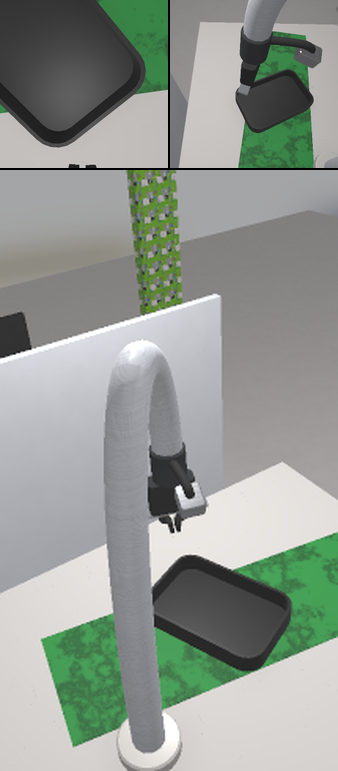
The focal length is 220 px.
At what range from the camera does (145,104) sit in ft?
0.951

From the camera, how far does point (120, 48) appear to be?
26.7 centimetres

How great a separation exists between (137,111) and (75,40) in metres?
0.120

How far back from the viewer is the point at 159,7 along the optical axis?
0.260 meters

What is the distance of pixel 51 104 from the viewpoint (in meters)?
0.281

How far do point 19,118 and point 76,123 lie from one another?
0.248ft

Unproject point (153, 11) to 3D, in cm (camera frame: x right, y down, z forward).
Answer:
(7.8, -8.1, 26.1)

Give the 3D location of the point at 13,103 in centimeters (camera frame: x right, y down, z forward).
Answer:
(-8.4, 2.3, 26.0)

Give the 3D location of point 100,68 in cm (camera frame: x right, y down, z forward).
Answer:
(1.9, -1.9, 27.1)

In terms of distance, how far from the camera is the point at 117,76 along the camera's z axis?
0.902 ft

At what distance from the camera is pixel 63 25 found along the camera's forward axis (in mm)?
257

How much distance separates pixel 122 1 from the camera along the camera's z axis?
0.840 ft

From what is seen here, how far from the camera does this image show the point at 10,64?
0.266 meters

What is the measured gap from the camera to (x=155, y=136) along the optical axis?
0.990 feet
